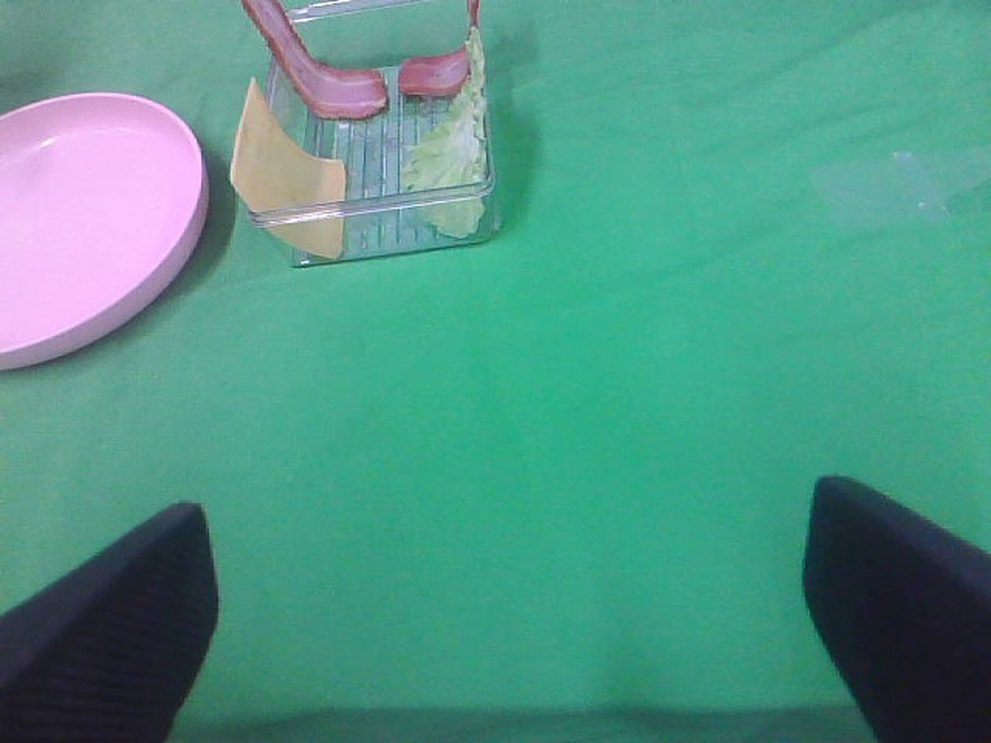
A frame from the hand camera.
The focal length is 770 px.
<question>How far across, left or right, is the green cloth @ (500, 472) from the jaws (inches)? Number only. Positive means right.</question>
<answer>+0.3</answer>
